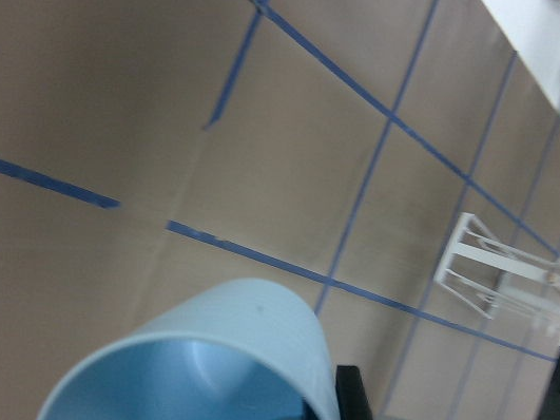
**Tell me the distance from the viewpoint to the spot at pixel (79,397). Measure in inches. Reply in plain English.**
The spot at pixel (79,397) has a depth from the camera of 5.7 in.

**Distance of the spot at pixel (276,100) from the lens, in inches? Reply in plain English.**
The photo places the spot at pixel (276,100) at a depth of 20.9 in.

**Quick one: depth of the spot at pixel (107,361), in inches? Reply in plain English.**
The spot at pixel (107,361) appears at a camera distance of 6.1 in.

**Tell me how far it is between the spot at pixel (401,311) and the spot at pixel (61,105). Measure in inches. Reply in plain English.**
Straight-line distance, the spot at pixel (401,311) to the spot at pixel (61,105): 22.7 in.

